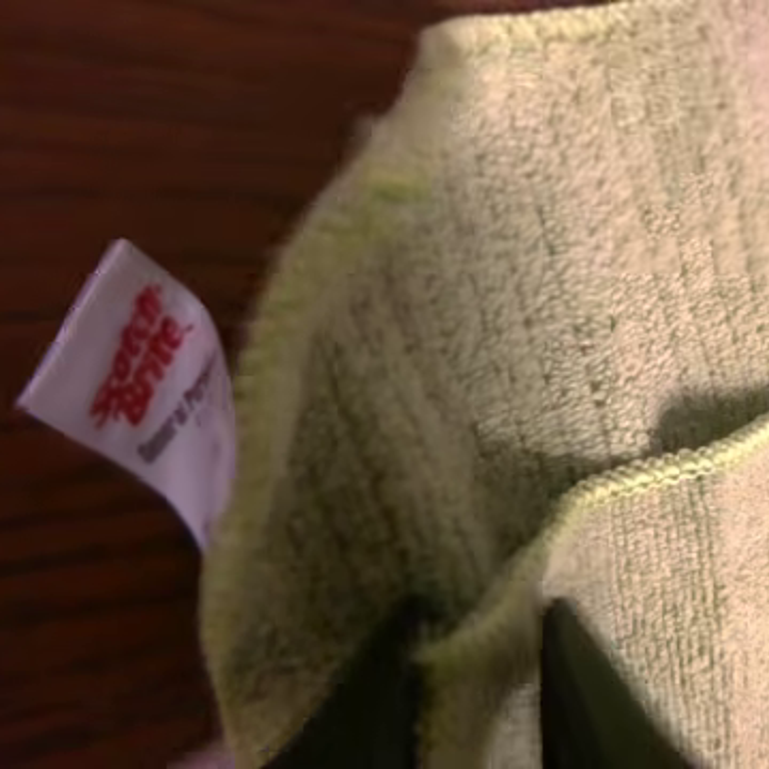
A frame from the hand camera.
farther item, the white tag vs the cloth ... the cloth
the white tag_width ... 1 inch
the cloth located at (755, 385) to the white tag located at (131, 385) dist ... 4 inches
